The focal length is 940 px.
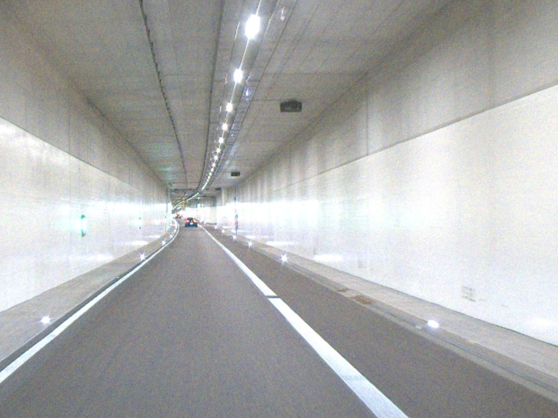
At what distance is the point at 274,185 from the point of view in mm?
52231

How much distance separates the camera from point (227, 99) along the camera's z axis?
2818 cm

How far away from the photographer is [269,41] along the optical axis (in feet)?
60.7

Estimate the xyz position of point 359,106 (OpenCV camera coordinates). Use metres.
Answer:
(2.12, -2.59, 25.13)

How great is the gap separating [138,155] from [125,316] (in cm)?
3589

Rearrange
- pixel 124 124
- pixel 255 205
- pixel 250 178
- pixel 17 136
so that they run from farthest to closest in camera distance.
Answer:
pixel 250 178 > pixel 255 205 > pixel 124 124 > pixel 17 136

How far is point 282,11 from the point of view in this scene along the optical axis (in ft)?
51.7

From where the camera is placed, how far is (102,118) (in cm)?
3124

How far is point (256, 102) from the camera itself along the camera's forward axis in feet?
94.2

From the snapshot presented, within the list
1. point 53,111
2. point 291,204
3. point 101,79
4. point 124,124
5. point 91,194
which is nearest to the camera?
point 53,111

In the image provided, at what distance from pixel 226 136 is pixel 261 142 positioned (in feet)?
11.8

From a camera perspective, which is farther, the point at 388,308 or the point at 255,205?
the point at 255,205

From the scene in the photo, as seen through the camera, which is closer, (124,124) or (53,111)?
(53,111)

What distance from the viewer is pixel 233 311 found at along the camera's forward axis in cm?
1600

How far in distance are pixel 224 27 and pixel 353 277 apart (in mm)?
10119

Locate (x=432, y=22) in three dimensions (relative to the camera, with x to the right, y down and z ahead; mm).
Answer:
(2794, -3239, 17410)

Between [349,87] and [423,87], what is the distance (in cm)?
811

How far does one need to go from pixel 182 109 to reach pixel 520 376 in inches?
871

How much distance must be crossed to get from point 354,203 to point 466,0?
1103 centimetres

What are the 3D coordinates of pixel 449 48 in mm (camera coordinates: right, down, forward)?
(2893, -2590, 16216)

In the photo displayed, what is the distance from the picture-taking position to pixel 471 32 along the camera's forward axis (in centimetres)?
1501

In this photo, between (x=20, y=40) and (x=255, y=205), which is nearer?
(x=20, y=40)

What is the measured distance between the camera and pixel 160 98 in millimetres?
27568
